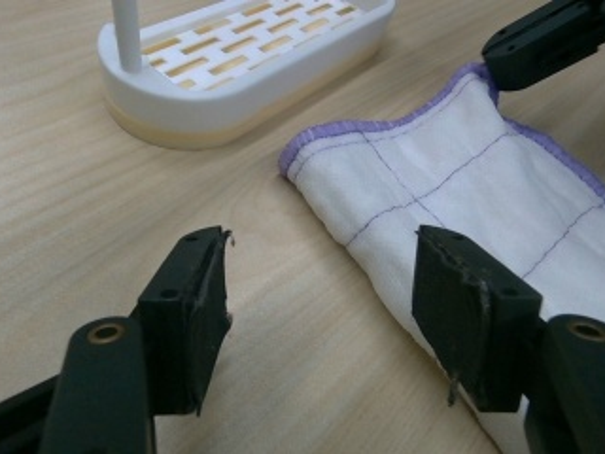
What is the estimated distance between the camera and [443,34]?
268 mm

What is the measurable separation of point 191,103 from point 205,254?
0.261 ft

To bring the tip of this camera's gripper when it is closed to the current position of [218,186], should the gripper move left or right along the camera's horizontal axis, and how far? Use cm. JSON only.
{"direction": "left", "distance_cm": 3.8}

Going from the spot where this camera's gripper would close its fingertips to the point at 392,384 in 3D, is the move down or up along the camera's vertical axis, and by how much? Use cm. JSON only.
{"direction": "down", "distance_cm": 4.0}

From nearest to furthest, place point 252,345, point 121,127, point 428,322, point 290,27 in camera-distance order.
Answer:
point 428,322 < point 252,345 < point 121,127 < point 290,27

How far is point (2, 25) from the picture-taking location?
18.4 centimetres

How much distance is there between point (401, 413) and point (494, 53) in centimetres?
15.7

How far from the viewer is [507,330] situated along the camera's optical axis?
7.0 centimetres

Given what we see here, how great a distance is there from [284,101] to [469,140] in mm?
82

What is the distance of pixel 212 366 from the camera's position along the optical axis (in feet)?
0.274

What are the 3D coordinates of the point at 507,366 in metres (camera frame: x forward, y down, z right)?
(0.072, 0.024, 0.036)

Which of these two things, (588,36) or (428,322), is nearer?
(428,322)

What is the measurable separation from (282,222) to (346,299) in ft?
0.121

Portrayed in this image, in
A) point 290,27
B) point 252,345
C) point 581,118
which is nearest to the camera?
point 252,345

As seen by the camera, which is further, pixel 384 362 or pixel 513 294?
pixel 384 362

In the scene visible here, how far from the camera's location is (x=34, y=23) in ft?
0.620

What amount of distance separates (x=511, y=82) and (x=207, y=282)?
17.5 centimetres

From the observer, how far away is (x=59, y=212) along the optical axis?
134 millimetres

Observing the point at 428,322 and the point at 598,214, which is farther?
the point at 598,214

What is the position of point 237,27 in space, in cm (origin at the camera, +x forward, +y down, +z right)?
(20.0, -9.8, -3.2)

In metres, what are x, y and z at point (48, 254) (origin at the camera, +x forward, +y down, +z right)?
(0.125, 0.009, -0.079)

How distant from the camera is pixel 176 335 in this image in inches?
2.70

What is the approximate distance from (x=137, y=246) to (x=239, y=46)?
0.111 metres

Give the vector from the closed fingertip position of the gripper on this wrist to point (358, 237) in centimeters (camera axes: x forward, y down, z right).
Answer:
(2.9, -0.4, 1.3)

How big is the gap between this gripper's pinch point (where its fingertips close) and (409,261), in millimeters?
29

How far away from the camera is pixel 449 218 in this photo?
15.3 cm

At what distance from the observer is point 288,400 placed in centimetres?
11.5
